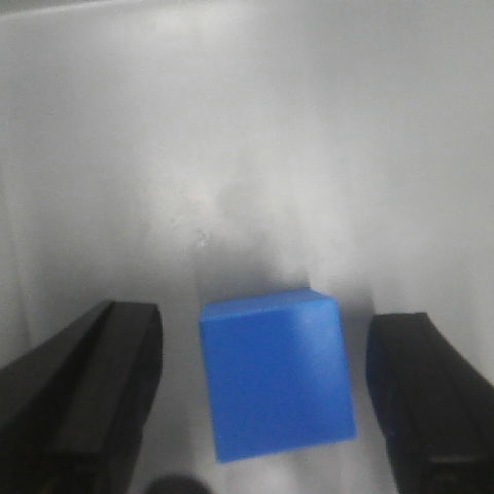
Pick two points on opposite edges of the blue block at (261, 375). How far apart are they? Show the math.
True span ≈ 3.4 cm
Endpoints: (207, 384), (346, 362)
Span in pixels = sqrt((346 - 207)^2 + (384 - 362)^2) = 141 px
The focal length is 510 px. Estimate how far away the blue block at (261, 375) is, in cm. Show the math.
Distance = focal length * true span / span in pixels = 510 * 3.4 / 141 = 12.3 cm
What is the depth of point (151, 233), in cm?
15.7
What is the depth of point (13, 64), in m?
0.156
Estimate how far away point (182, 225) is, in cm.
15.7
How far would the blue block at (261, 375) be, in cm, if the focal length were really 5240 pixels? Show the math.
Distance = focal length * true span / span in pixels = 5240 * 3.4 / 141 = 126.4 cm
